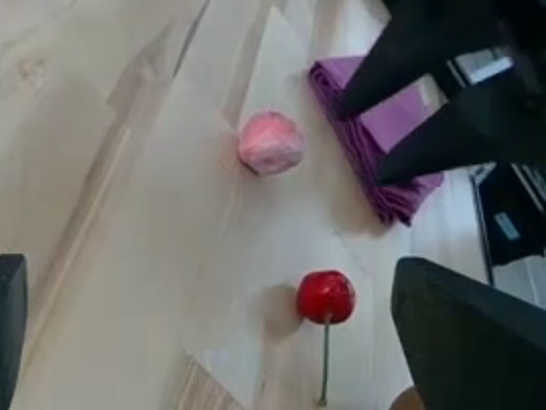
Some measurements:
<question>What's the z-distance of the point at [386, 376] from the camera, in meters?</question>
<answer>Depth: 0.37 meters.</answer>
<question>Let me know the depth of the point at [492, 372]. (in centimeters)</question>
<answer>It's roughly 9 centimeters from the lens.</answer>
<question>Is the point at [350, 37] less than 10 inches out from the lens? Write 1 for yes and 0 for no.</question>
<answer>0</answer>
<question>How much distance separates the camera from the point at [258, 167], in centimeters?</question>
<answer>32 centimeters, roughly.</answer>
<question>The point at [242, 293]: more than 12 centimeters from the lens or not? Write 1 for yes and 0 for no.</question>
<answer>1</answer>
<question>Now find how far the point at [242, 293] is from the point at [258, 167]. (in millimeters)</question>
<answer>Looks like 70 millimeters.</answer>
